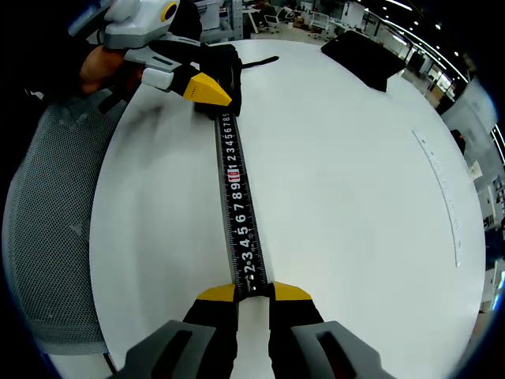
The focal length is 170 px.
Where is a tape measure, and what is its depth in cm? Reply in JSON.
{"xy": [242, 237], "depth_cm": 11.7}
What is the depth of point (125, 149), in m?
0.169
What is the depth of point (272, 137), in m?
0.172
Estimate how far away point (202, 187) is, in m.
0.152
